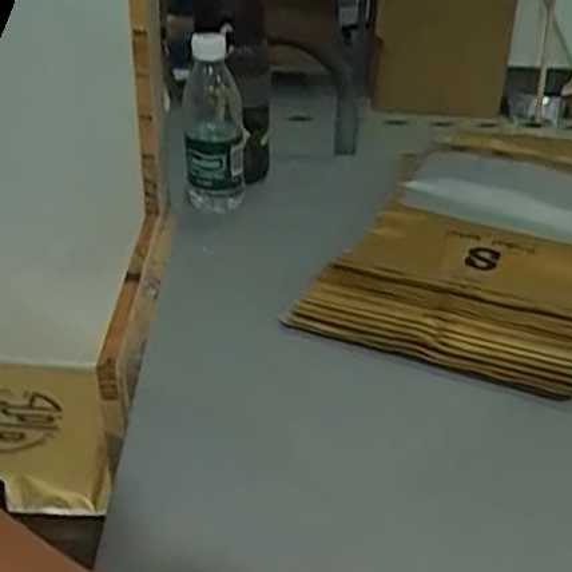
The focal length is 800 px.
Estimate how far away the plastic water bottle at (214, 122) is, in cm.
81.7
